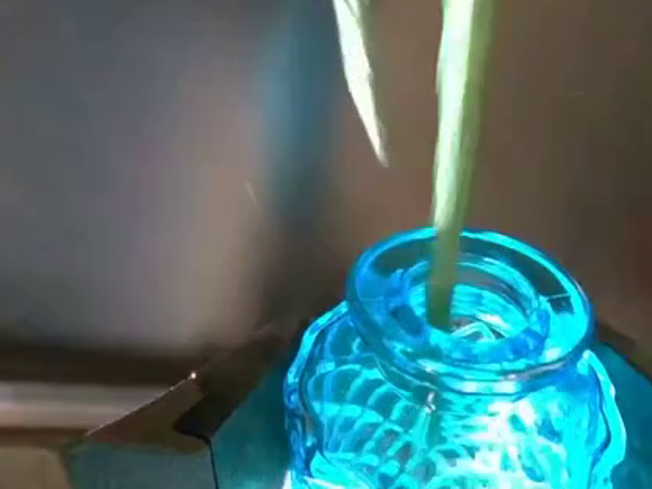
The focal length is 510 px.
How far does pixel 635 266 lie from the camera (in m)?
0.259

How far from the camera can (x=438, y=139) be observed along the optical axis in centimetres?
19.1

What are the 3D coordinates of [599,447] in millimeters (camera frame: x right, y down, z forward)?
(43, 32, 74)

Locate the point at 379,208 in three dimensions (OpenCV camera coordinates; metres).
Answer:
(0.023, -0.015, 0.211)

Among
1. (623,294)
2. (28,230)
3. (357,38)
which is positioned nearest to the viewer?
(357,38)

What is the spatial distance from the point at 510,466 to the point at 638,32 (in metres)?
0.173

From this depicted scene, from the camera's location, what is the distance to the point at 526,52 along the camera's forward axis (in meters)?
0.172

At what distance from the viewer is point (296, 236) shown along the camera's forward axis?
21.6cm

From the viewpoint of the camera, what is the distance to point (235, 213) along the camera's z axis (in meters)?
0.204

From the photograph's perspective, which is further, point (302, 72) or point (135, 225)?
point (135, 225)

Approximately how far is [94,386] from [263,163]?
5.38 inches

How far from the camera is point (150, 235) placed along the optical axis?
20.6cm

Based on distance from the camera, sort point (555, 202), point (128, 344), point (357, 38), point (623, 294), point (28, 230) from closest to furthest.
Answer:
point (357, 38), point (28, 230), point (555, 202), point (128, 344), point (623, 294)

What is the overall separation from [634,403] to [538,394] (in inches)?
0.53

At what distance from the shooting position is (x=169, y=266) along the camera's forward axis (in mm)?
218

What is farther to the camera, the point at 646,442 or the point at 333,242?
the point at 333,242

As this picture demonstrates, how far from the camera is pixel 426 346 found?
7.4 cm

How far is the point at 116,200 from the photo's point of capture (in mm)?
194

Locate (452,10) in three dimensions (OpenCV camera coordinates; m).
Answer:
(0.041, -0.075, 0.159)

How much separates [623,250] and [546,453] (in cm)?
22.1

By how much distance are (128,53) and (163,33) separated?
0.041ft

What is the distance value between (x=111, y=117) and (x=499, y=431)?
155mm
